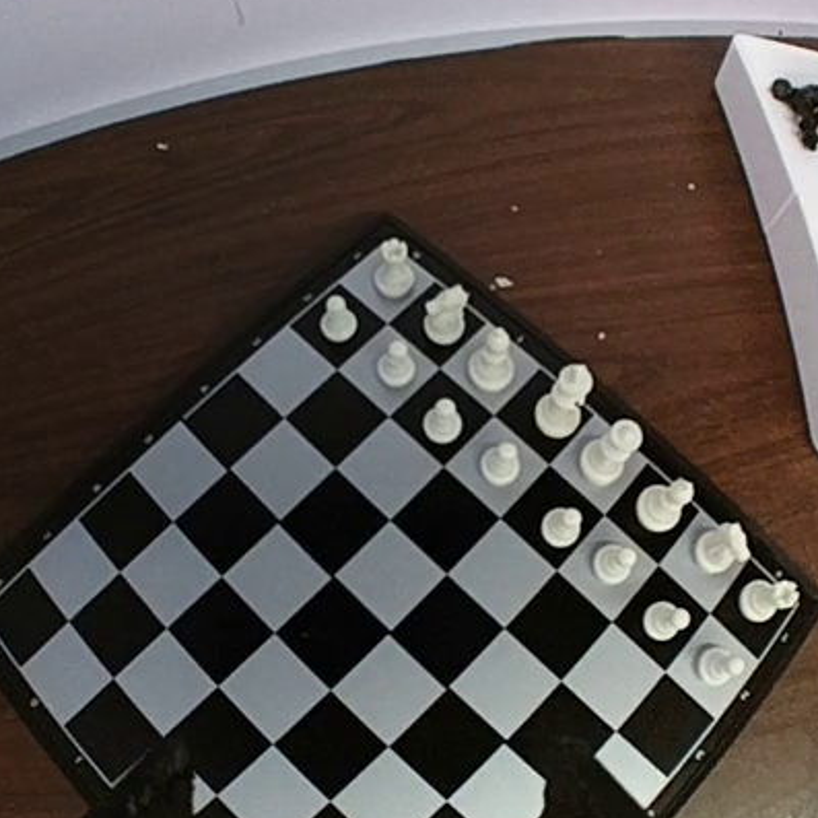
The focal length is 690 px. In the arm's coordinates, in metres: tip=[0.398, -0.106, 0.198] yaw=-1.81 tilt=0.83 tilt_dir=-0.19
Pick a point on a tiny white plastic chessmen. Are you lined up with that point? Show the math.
Tiny white plastic chessmen: at (602, 460)
Going straight down, the gripper lands at: (388, 728)
Offset right in the image ~ 0.088 m
Offset up in the image ~ 0.104 m
Image right, in the arm's axes = (cos(yaw), sin(yaw)) = (cos(-1.81), sin(-1.81)) = (-0.237, -0.972)
Image up, in the arm's axes = (-sin(yaw), cos(yaw)) = (0.972, -0.237)
Move = offset right * image right + offset up * image up = 0.088 * (-0.237, -0.972) + 0.104 * (0.972, -0.237) = (0.080, -0.110) m
New position = tip + move = (0.398, -0.106) + (0.080, -0.110) = (0.478, -0.216) m
Length of the move = sqrt(0.080**2 + (-0.110)**2) = 0.136 m
Lined up (within 0.02 m)? 0.136 >= 0.02, so no
